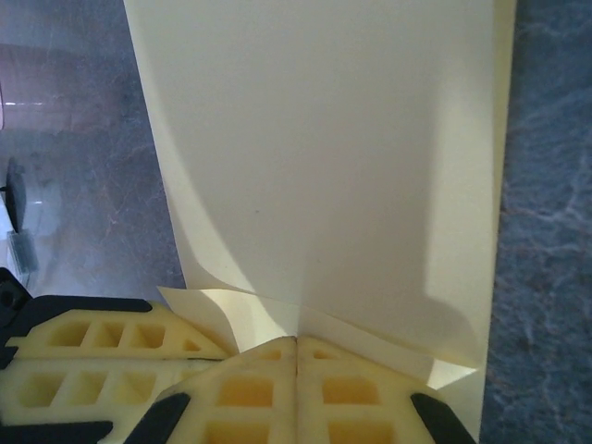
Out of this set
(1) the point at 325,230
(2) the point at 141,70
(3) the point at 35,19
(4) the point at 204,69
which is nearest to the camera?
(1) the point at 325,230

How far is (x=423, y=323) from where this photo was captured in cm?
6.8

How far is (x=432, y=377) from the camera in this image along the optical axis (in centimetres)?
6.8

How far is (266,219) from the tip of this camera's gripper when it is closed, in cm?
3.6

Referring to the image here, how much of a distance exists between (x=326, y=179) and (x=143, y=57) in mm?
94

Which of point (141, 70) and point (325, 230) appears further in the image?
point (141, 70)

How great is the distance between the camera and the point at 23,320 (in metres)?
0.11

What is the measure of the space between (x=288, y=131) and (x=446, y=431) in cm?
6.5

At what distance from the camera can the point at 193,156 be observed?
0.12 meters

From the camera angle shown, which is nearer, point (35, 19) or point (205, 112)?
point (205, 112)

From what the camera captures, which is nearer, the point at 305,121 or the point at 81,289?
the point at 305,121

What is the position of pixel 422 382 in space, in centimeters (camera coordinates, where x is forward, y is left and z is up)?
(6.9, -2.4, -3.2)

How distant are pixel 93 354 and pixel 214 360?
3.5 centimetres

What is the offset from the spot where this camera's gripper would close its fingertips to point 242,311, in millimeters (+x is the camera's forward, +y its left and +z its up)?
(16, 18, 7)

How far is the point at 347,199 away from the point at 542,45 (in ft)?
0.13

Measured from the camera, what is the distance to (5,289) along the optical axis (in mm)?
138

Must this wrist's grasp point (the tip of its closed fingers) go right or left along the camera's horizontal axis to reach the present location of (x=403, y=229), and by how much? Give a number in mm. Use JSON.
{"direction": "right", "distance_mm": 19}

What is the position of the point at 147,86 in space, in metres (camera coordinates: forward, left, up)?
(0.130, 0.055, 0.048)

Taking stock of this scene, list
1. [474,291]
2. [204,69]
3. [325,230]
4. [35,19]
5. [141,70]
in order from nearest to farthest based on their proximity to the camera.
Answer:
[474,291] < [325,230] < [204,69] < [141,70] < [35,19]

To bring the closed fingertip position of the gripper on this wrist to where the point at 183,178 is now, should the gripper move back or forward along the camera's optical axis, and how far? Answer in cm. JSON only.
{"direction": "forward", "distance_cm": 2.9}

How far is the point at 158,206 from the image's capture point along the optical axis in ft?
0.47

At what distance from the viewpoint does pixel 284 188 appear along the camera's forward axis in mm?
88

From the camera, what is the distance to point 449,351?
6.5 cm

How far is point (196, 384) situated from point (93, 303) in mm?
75

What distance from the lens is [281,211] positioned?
9.0 centimetres

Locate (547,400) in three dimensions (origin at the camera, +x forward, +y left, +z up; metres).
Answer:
(0.056, -0.038, -0.028)

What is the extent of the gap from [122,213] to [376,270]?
0.14 meters
